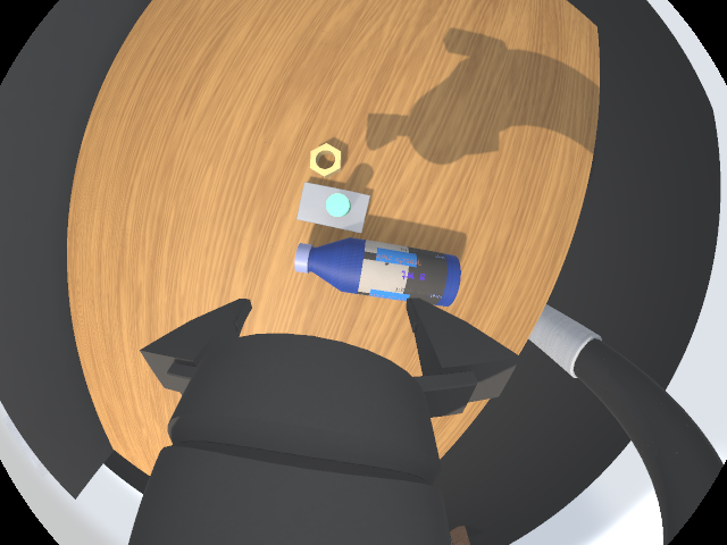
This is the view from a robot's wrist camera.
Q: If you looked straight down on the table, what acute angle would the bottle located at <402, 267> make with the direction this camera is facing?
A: 78 deg.
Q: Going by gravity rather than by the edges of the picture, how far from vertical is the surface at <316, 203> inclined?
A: 90 deg.
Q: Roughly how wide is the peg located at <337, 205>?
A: 2.1 centimeters.
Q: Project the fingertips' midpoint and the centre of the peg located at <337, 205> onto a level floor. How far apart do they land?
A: 5.1 centimeters.
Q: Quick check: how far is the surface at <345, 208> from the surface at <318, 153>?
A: 8.1 centimeters.
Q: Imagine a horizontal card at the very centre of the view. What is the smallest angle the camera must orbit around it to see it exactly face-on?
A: 13 deg.
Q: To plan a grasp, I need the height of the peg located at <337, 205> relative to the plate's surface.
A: 4.5 centimeters.
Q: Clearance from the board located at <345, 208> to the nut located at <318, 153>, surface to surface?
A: 0.9 centimeters.
